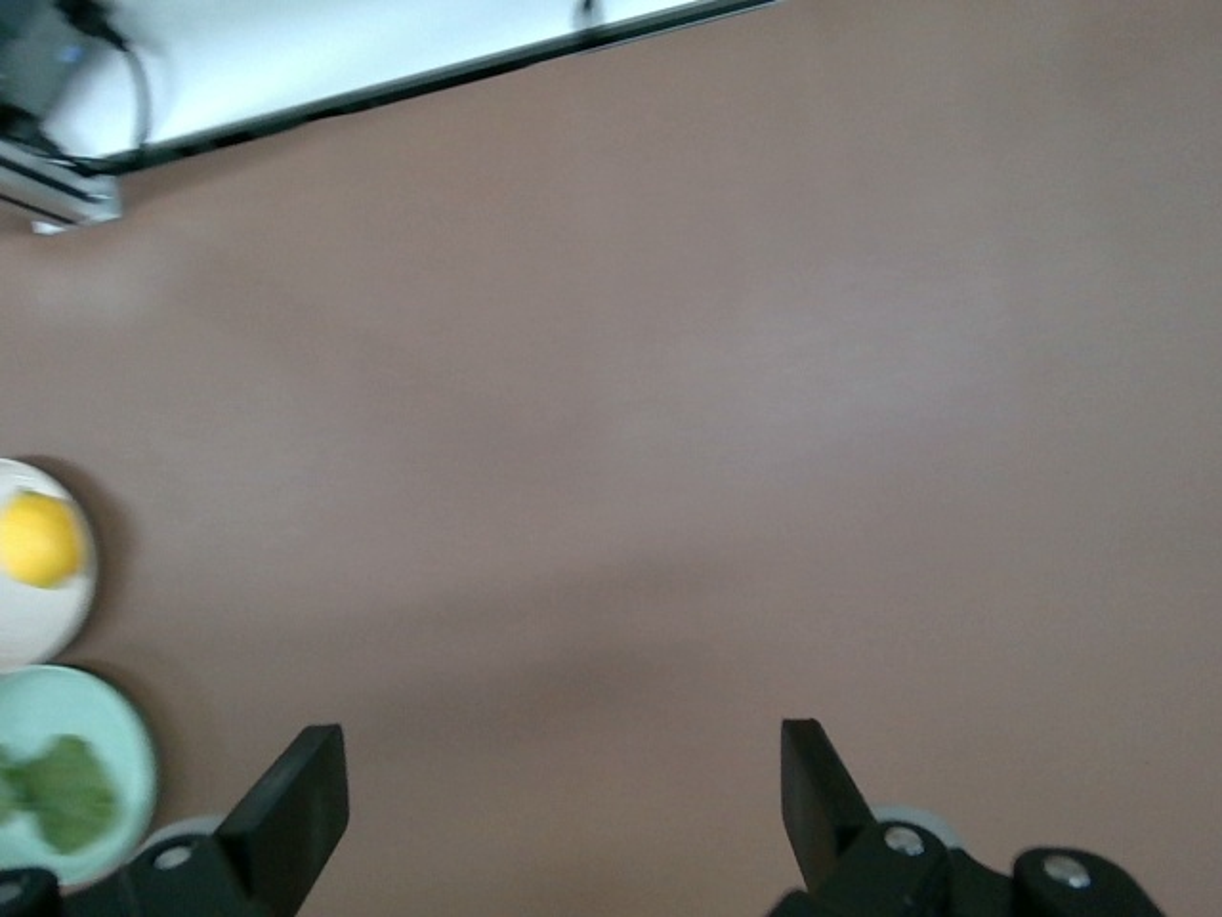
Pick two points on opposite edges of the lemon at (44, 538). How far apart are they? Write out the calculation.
Real span ≈ 8.3 cm
Endpoints: (44, 495), (44, 587)
Span in the image = 587 - 495 = 92 px
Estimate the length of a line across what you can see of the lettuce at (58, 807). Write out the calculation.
Real span ≈ 9.6 cm
Endpoints: (35, 757), (79, 851)
Span in the image = √((79 - 35)² + (851 - 757)²) = 104 px
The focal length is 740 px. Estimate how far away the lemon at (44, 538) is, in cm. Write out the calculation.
Depth = focal length × real span / span in the image = 740 × 8.3 / 92 = 66.8 cm
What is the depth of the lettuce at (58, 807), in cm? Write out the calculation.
Depth = focal length × real span / span in the image = 740 × 9.6 / 104 = 68.3 cm
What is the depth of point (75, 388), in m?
0.693
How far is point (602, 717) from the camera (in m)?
0.620
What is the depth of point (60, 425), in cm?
69.5
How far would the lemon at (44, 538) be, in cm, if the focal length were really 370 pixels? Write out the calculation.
Depth = focal length × real span / span in the image = 370 × 8.3 / 92 = 33.4 cm
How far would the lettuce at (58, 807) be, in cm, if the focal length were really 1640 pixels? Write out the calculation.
Depth = focal length × real span / span in the image = 1640 × 9.6 / 104 = 151.4 cm
